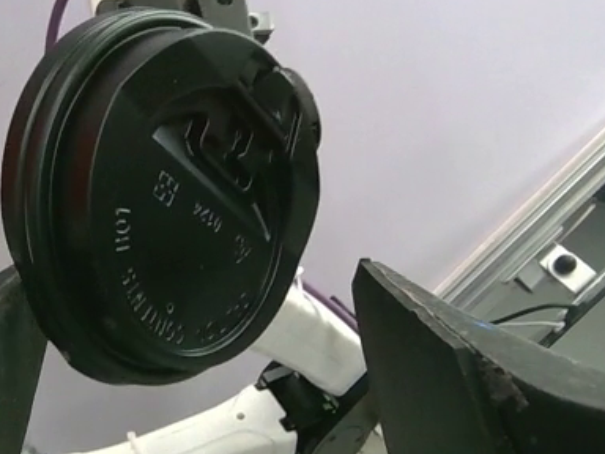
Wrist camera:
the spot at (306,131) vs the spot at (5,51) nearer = The spot at (306,131)
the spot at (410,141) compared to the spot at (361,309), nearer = The spot at (361,309)
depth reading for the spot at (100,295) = 116mm
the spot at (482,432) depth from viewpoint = 85mm
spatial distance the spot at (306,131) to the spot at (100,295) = 70mm
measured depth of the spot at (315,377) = 500mm
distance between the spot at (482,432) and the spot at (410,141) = 722mm
